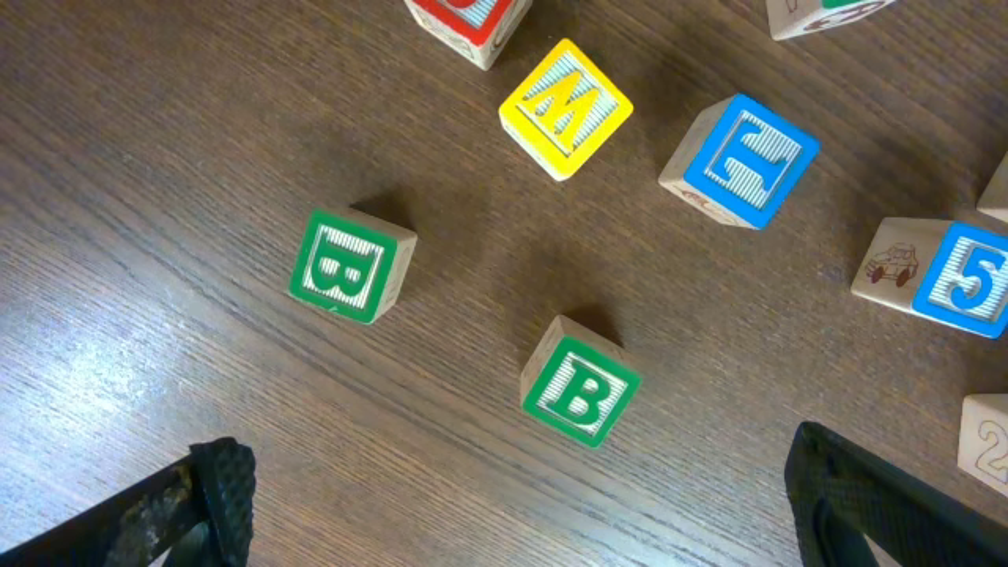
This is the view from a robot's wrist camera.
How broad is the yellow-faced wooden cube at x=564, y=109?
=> 3.1 cm.
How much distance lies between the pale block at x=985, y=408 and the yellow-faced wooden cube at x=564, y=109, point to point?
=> 18.8 cm.
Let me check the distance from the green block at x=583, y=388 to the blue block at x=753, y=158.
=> 8.8 cm.
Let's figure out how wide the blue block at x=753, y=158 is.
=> 3.0 cm.
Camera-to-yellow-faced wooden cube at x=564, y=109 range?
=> 15.1 cm.
